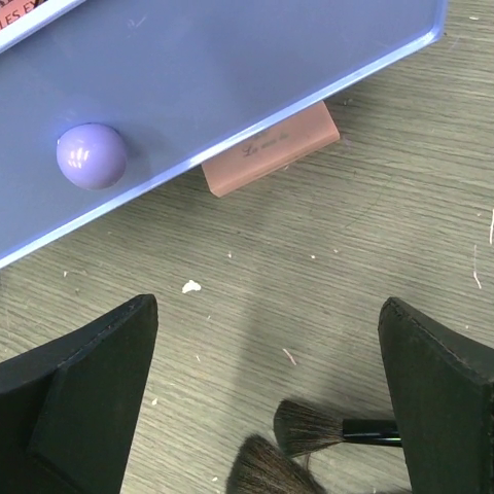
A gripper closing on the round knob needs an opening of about 0.7 inches.
